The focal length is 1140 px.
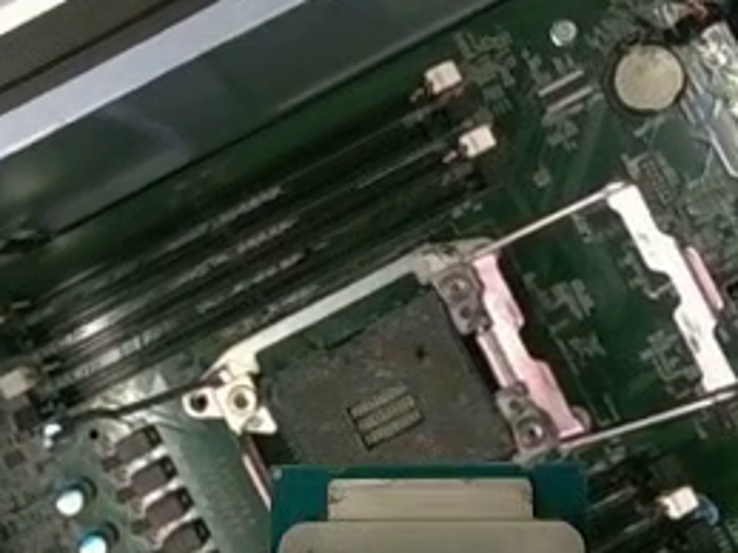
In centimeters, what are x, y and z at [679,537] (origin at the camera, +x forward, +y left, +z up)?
(31.9, -8.6, -7.2)

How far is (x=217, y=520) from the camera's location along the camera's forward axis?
1.097ft

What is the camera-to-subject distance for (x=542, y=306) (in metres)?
0.33

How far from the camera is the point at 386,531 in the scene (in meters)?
0.16

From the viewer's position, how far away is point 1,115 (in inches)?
7.32

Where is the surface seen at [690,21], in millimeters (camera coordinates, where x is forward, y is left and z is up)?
(325, -94, 74)

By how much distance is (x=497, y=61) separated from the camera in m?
0.33

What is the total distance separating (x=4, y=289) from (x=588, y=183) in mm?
175

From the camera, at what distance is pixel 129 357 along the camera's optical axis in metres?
0.33

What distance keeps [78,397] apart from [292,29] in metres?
0.14

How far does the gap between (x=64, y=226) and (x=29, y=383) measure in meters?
0.05

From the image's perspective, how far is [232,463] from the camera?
0.33m

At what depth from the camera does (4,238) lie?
0.32m

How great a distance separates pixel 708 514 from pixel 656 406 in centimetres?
3.3

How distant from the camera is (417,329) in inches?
12.95

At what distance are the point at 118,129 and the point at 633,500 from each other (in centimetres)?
17.9

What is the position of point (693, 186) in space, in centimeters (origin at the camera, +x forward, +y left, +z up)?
(33.2, -9.5, 2.7)
